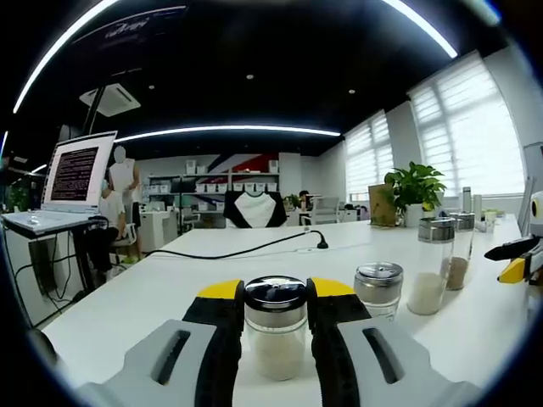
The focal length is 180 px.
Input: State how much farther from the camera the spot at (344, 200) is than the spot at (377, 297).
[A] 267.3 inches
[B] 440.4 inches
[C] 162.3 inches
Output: [C]
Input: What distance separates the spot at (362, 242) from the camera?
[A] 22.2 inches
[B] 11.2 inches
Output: [A]
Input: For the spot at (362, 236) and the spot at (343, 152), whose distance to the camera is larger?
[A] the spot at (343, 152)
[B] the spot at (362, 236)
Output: [A]
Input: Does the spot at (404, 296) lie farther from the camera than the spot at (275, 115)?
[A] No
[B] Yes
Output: [A]
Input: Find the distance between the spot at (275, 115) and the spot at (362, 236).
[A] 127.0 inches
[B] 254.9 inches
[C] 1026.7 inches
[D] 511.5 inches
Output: [A]
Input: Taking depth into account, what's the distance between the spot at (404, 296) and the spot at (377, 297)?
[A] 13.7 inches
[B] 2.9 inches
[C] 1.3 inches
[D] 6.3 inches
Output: [D]
